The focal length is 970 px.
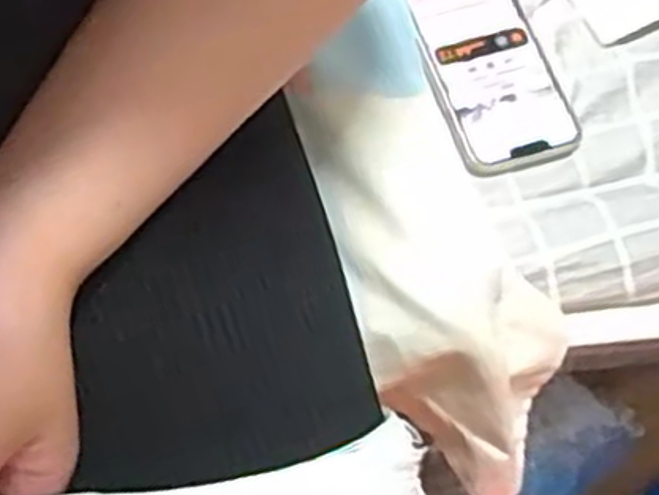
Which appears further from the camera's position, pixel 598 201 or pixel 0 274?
pixel 598 201

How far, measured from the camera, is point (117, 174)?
342 mm

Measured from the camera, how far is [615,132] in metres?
0.63

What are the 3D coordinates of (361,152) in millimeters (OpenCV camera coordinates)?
(14, -48, 507)

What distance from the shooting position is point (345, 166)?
50.5 cm

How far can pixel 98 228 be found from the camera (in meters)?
0.34

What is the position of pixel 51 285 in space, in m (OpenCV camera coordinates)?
(-0.099, 0.014, 0.334)

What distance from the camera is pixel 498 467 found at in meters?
0.54

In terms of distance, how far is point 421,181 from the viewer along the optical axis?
0.51m

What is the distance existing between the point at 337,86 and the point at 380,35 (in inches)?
1.81

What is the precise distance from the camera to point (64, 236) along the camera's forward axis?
0.33 m

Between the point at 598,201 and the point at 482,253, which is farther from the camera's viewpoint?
the point at 598,201

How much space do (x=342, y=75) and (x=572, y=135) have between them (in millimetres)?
175

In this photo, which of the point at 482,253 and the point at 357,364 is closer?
the point at 357,364

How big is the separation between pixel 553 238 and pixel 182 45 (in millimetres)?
295

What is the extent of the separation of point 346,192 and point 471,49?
0.591 feet

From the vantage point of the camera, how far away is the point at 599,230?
0.59 m

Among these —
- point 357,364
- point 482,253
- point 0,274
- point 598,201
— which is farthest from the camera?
point 598,201

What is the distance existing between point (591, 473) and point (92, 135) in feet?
2.34

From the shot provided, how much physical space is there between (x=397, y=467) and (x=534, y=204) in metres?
0.26

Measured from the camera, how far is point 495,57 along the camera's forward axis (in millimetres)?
631

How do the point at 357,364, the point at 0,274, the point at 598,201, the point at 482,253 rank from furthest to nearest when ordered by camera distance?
the point at 598,201
the point at 482,253
the point at 357,364
the point at 0,274

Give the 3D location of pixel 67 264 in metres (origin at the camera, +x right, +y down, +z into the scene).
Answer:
(-0.094, 0.006, 0.336)
